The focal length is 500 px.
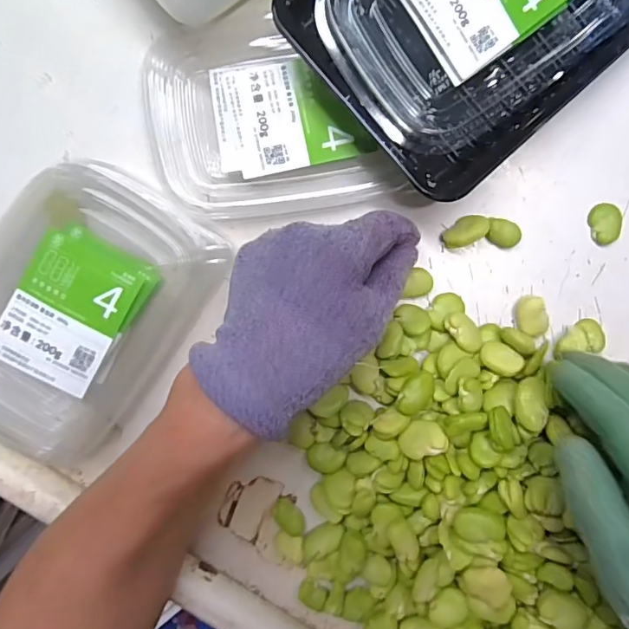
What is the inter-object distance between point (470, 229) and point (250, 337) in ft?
0.480

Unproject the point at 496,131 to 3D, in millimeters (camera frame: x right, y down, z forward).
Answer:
(100, -101, 259)

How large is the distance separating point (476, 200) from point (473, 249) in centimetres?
3.0

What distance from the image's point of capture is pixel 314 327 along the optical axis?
22.3cm

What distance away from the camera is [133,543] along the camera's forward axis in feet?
0.828

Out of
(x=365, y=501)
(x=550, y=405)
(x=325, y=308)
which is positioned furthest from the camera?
(x=365, y=501)

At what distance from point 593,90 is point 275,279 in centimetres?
22.3

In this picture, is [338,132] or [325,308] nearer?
[325,308]

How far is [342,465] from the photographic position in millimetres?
313

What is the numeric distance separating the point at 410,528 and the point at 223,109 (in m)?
0.267

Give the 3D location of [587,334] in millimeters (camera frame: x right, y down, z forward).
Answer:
(164, 12, 288)

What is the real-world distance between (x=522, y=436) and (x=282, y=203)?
196mm

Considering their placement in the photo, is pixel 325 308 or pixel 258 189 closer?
pixel 325 308

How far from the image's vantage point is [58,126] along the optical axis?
1.055 feet

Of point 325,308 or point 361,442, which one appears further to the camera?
point 361,442

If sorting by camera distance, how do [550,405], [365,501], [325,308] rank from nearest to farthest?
[325,308] → [550,405] → [365,501]

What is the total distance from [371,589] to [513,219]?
242mm

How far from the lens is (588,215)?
0.935 ft

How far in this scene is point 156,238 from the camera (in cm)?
30.1

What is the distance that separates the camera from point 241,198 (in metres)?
0.311

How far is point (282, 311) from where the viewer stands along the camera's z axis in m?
0.225

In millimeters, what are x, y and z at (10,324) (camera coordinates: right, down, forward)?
(-168, 3, 303)

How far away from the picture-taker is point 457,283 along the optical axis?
0.990 feet
